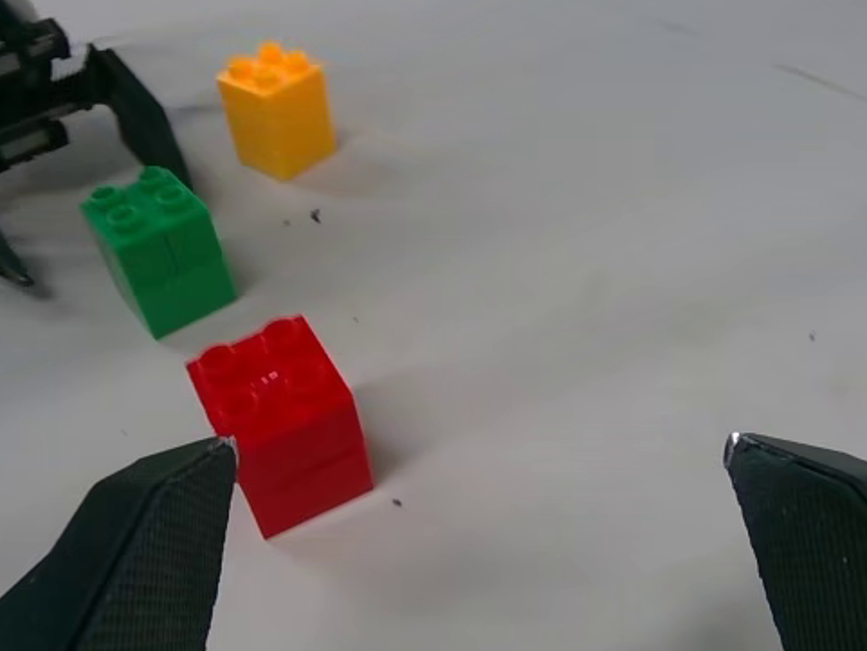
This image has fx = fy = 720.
Prompt: Rejecting the object shown higher in the frame, which of the yellow cube near (273,92) or the green cube near (154,228) would be chosen?
(A) the yellow cube
(B) the green cube
Response: (B) the green cube

Prompt: If y coordinates were measured upward from the bottom edge of the photo, which of the green cube near (154,228) or the yellow cube near (273,92) would have the smaller y?
(A) the green cube
(B) the yellow cube
Response: (A) the green cube

Prompt: If you push the yellow cube near (273,92) toward the centre of the photo, on which side of it are you, left or right?
(A) right
(B) left
Response: (B) left

Prompt: Turning the picture 90 degrees clockwise into portrait, which half would hold the green cube near (154,228), the top or bottom?
(A) bottom
(B) top
Response: (B) top

Prompt: If the camera pans right, will the yellow cube near (273,92) drift toward the middle of the frame?
(A) no
(B) yes
Response: (A) no

